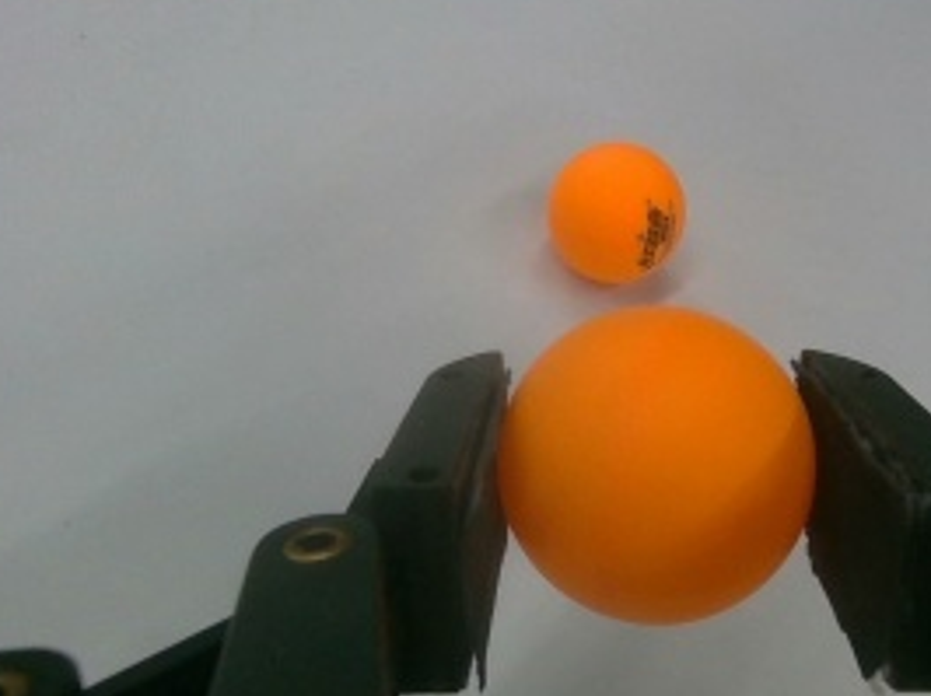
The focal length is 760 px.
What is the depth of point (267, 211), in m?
0.222
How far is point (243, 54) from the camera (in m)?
0.255
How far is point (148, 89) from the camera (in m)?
0.238
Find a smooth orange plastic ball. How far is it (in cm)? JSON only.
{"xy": [659, 470], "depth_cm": 7.1}
